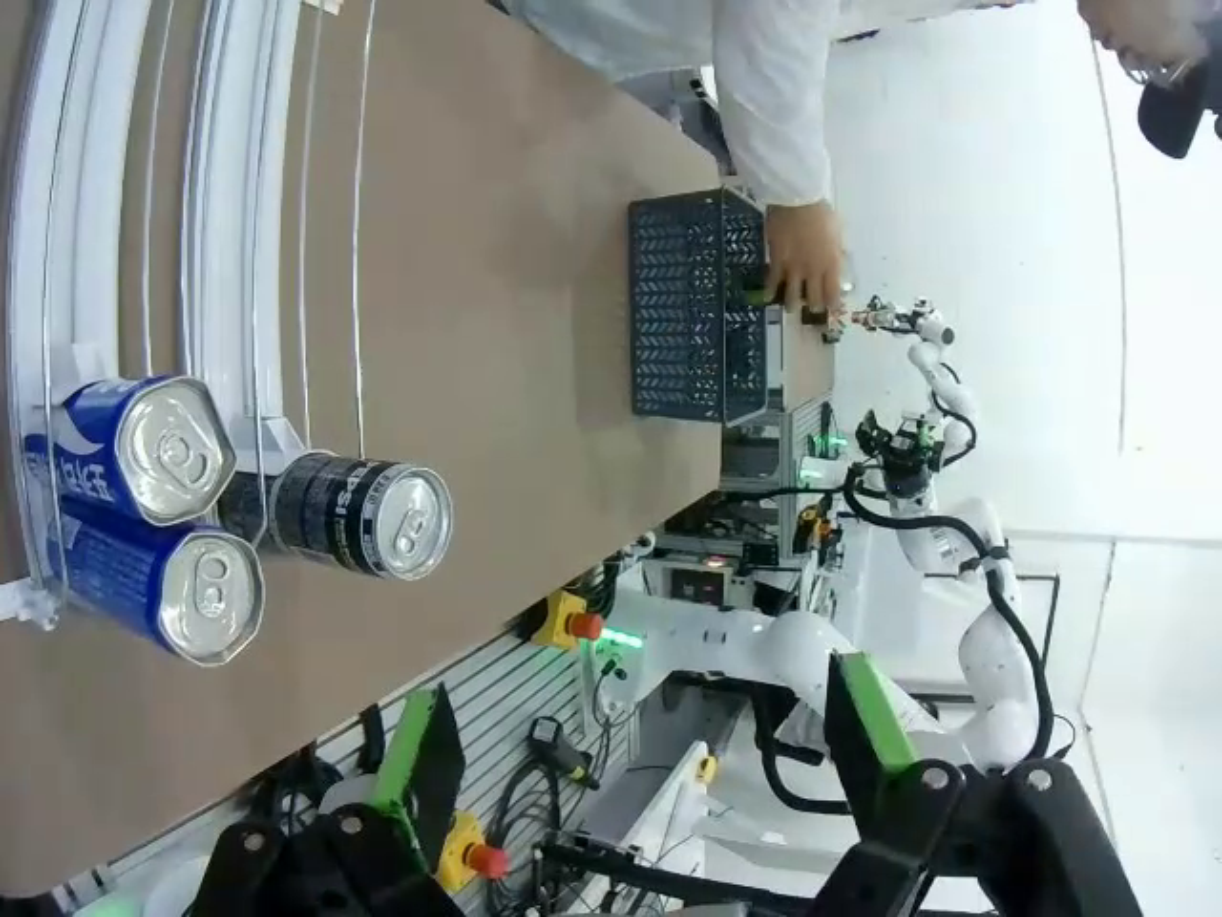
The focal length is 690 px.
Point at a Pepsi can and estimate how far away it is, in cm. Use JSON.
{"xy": [363, 516], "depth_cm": 29.8}
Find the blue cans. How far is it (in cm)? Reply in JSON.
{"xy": [163, 449], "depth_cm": 20.0}
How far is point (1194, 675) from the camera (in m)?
3.34
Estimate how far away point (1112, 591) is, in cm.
357.5
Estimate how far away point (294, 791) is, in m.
0.55
